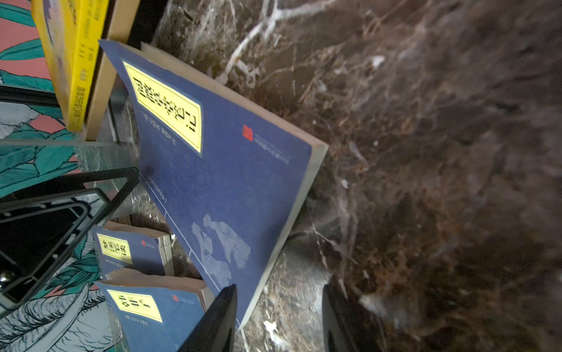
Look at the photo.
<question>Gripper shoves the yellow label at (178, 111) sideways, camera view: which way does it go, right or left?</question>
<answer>Left</answer>
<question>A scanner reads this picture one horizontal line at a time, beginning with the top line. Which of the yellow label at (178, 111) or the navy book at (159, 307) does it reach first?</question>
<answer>The yellow label</answer>
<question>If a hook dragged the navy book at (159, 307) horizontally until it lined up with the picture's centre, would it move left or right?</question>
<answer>Right</answer>
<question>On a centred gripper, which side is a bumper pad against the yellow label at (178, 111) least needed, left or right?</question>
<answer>Right</answer>
